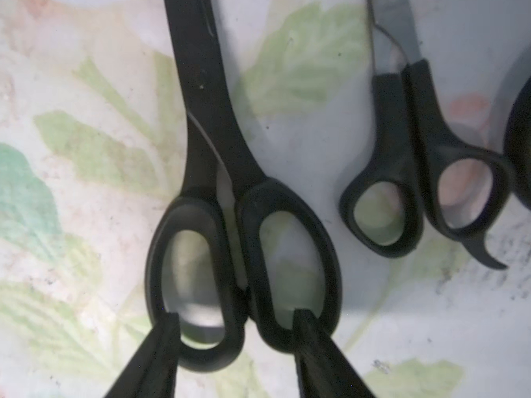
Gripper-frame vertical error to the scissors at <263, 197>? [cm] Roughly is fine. 4 up
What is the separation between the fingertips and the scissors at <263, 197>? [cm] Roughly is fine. 4
